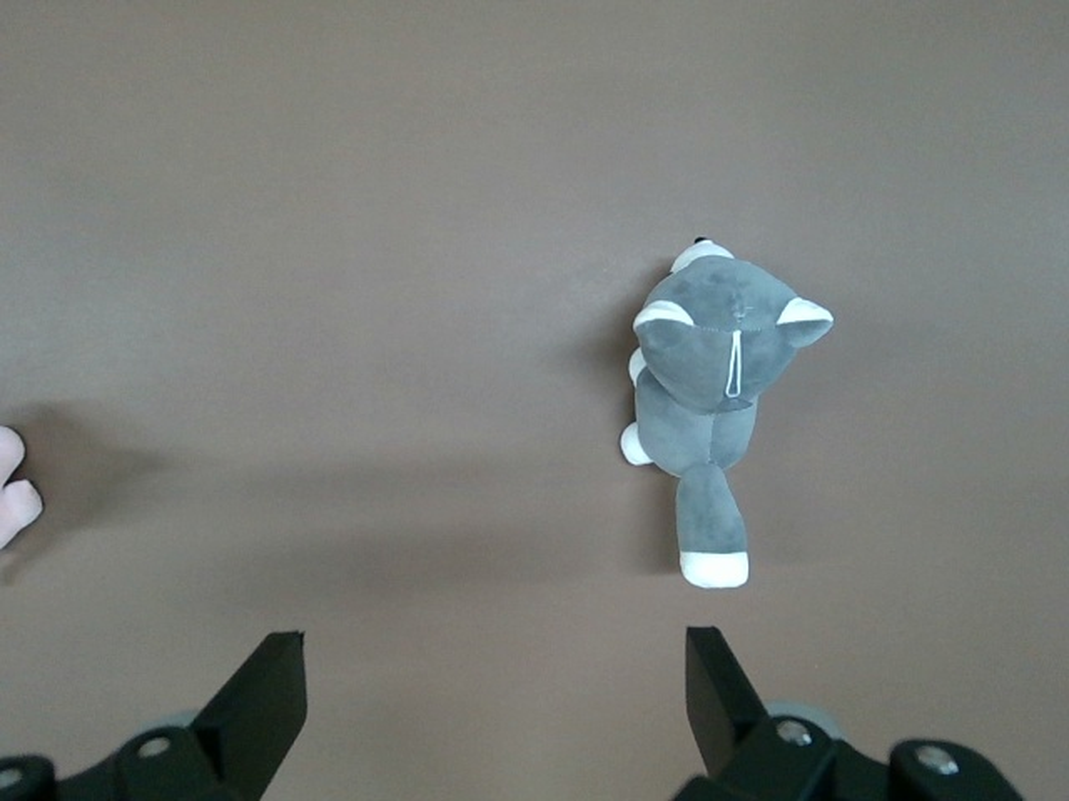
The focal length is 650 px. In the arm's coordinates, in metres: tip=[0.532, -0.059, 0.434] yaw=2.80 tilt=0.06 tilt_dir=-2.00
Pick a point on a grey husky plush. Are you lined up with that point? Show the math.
Grey husky plush: pixel (722, 326)
Spot straight below the gripper: (520, 442)
Error right in the picture ~ 0.144 m
Error up in the picture ~ 0.097 m
Picture right, in the arm's axes = (cos(yaw), sin(yaw)) = (cos(2.80), sin(2.80)) = (-0.942, 0.335)
Picture up, in the arm's axes = (-sin(yaw), cos(yaw)) = (-0.335, -0.942)
Move = error right * picture right + error up * picture up = 0.144 * (-0.942, 0.335) + 0.097 * (-0.335, -0.942) = (-0.168, -0.043) m
Target = tip + move = (0.532, -0.059) + (-0.168, -0.043) = (0.364, -0.102) m
Distance to move = sqrt((-0.168)**2 + (-0.043)**2) = 0.173 m
Lined up (within 0.02 m)? 0.173 >= 0.02, so no
